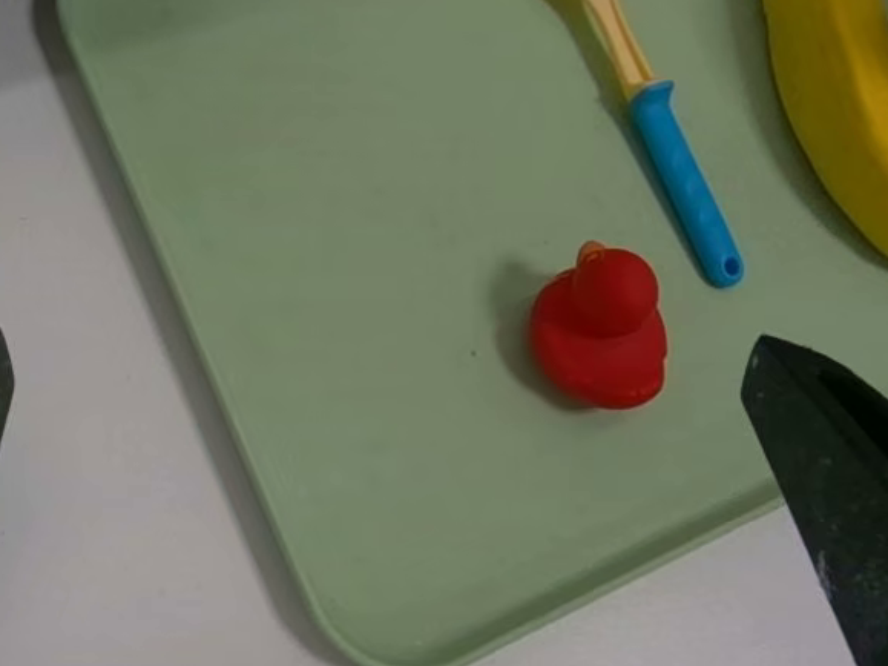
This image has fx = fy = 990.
* **camera range to the red duck at pixel (595, 312):** 0.307 metres.
* **the red duck at pixel (595, 312) breadth:** 0.043 metres.
